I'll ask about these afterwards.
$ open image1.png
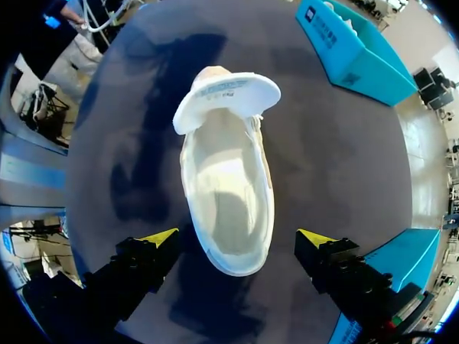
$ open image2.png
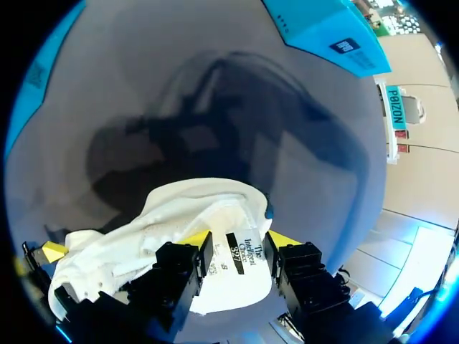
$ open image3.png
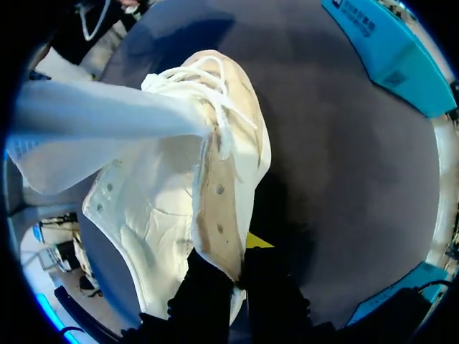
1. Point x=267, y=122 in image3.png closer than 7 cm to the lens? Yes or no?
no
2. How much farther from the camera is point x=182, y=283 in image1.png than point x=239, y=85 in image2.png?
5.4 cm
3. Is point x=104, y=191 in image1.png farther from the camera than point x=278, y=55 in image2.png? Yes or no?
yes
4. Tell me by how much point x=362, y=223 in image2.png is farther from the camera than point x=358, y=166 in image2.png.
approx. 8.5 cm
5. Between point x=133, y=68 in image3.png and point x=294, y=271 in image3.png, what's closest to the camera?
point x=294, y=271 in image3.png
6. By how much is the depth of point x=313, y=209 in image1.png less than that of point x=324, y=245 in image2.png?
4.9 cm
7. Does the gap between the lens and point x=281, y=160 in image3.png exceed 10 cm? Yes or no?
yes
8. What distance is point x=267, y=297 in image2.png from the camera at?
approx. 24.1 cm
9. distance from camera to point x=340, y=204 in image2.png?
approx. 28.8 cm
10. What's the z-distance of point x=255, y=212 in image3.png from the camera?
approx. 15.9 cm
